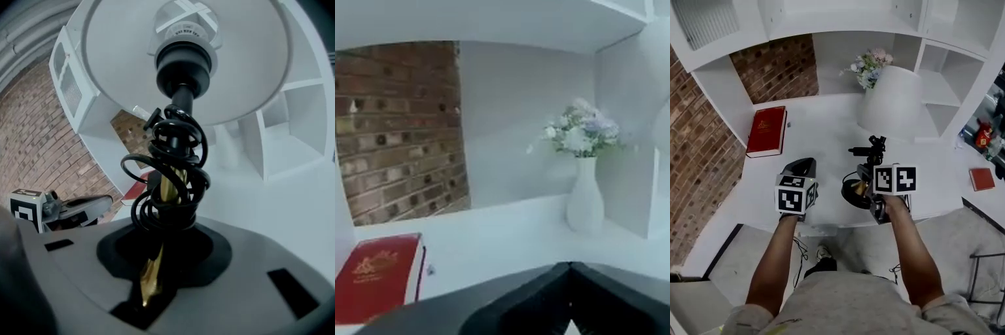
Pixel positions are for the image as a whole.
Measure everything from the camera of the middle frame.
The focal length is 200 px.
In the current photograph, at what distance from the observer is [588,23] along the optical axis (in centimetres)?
32.2

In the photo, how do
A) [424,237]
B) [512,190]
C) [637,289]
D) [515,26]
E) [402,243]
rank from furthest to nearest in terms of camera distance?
1. [512,190]
2. [424,237]
3. [402,243]
4. [515,26]
5. [637,289]

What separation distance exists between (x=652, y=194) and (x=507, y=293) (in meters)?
0.427

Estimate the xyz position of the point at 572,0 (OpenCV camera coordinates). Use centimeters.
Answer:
(9.8, -28.5, 25.8)

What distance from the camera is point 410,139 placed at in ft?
2.502

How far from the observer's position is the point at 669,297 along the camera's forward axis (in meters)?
0.048

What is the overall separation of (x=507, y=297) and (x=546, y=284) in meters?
0.021

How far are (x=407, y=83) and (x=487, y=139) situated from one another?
425 millimetres

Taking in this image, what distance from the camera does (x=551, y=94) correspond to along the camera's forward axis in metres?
0.782

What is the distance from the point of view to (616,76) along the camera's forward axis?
1.340 ft

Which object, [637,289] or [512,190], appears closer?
[637,289]

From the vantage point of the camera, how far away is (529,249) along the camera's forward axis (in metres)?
0.444

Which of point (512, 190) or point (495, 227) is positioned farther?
point (512, 190)

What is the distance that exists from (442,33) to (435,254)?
50.3cm

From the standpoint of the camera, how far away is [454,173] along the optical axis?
0.999 metres

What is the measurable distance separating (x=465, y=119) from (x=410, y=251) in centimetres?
73.1

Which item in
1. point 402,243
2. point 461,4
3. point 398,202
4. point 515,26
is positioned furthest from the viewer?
point 398,202

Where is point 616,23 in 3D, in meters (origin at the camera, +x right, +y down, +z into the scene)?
(0.212, -0.301, 0.297)

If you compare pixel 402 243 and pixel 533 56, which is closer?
pixel 402 243

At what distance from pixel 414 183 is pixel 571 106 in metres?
0.639

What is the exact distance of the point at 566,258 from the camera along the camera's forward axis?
0.389m

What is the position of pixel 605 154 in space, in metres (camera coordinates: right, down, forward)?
(0.283, -0.035, 0.497)

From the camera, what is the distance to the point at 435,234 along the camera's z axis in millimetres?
504
